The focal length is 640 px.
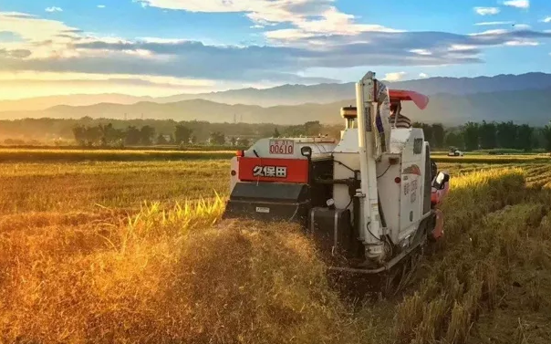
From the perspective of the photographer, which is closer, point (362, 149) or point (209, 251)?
point (209, 251)

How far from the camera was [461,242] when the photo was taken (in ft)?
38.4

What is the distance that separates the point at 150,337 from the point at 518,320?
13.1ft

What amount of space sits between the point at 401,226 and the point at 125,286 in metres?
3.85

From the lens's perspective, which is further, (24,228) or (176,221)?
(24,228)

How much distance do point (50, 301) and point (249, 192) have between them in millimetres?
2685

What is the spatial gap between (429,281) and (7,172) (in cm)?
1909

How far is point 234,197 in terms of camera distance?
293 inches

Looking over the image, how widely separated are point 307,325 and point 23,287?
103 inches

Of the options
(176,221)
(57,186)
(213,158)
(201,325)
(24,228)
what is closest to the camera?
(201,325)

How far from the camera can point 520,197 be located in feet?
65.0

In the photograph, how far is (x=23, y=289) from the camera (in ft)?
18.9

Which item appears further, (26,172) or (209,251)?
(26,172)

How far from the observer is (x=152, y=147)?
6368cm

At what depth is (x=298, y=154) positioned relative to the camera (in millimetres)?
7589

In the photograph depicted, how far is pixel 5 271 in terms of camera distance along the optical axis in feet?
22.9

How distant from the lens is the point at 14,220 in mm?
12911

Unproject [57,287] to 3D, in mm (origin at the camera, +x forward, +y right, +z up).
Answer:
(5673, -1939, -1033)

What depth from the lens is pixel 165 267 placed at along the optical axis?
5.67m

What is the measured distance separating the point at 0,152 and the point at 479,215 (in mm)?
26954

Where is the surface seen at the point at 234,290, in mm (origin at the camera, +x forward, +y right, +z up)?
(5614, -357, -1044)

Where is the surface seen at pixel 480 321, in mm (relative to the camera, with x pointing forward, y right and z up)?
(7098, 2274, -1661)

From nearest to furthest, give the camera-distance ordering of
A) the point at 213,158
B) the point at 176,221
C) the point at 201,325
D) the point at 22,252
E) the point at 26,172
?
1. the point at 201,325
2. the point at 22,252
3. the point at 176,221
4. the point at 26,172
5. the point at 213,158
